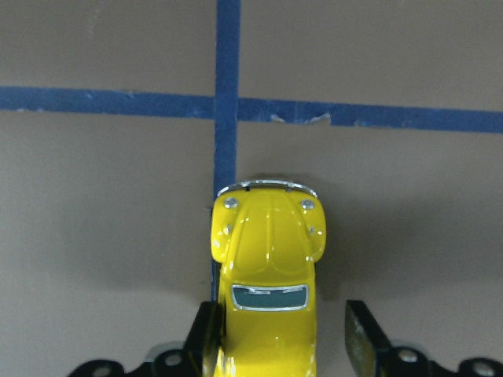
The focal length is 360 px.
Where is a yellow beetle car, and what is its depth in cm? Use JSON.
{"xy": [268, 223], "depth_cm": 13.5}
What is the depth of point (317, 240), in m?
0.140
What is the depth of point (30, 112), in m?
0.154
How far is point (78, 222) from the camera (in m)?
0.163
